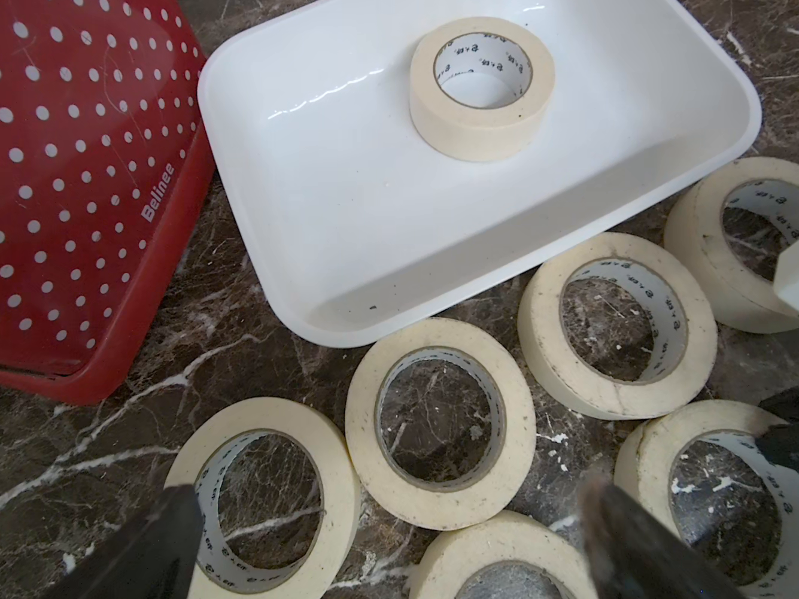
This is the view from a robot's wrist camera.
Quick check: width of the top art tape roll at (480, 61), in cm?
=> 11.2 cm
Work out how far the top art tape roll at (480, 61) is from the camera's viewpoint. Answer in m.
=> 0.364 m
